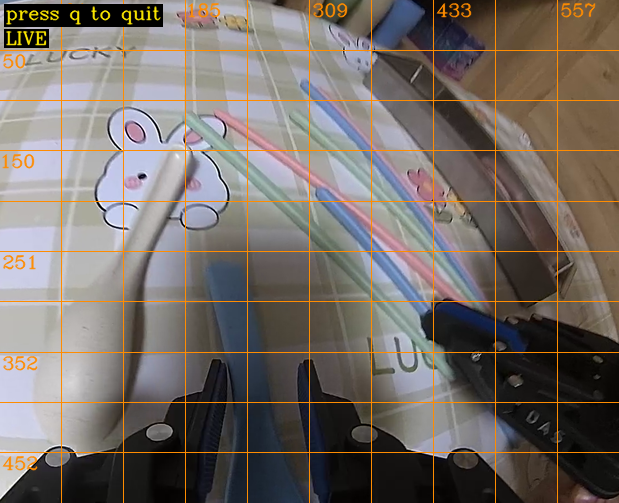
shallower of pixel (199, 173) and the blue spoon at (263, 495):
the blue spoon at (263, 495)
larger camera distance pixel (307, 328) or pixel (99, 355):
pixel (307, 328)
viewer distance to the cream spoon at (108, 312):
0.109 m
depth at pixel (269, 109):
0.236 m
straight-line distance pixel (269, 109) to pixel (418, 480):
0.240 m
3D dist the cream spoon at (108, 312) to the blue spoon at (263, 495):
0.088 m
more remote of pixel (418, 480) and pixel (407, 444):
pixel (407, 444)
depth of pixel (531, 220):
0.306 m
